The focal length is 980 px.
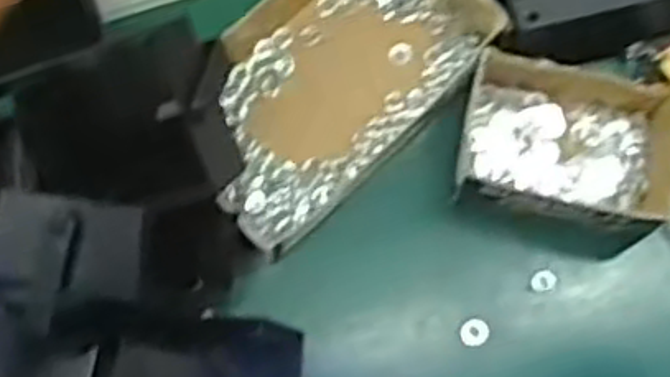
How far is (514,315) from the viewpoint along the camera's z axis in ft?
1.69

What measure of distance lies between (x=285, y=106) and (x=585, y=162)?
162mm

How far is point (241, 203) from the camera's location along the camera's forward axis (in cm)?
52.1

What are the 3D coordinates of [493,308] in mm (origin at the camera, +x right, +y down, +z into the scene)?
(81, 62, 514)

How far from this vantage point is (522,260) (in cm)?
51.9

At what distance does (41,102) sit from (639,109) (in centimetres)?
30.8

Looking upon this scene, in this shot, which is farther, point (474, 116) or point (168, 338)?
point (474, 116)

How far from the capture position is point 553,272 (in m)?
0.52

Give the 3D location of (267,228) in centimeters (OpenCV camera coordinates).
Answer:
(-3.6, 2.1, 51.8)

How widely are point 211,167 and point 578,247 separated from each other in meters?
0.20

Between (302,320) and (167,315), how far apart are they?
73mm

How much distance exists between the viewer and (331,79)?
21.35 inches

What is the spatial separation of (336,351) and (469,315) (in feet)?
0.23

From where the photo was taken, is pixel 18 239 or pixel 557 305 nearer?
pixel 18 239

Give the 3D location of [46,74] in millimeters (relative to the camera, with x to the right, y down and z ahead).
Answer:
(-138, -55, 467)

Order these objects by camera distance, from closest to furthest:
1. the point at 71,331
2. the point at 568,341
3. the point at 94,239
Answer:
1. the point at 94,239
2. the point at 71,331
3. the point at 568,341

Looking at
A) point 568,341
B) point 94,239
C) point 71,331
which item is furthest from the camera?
point 568,341

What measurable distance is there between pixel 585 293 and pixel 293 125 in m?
0.18

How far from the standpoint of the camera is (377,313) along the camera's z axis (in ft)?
1.69

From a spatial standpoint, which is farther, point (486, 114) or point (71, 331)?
point (486, 114)

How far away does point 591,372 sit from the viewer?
0.52 m

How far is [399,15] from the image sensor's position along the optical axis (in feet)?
1.81

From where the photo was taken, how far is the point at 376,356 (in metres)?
0.51
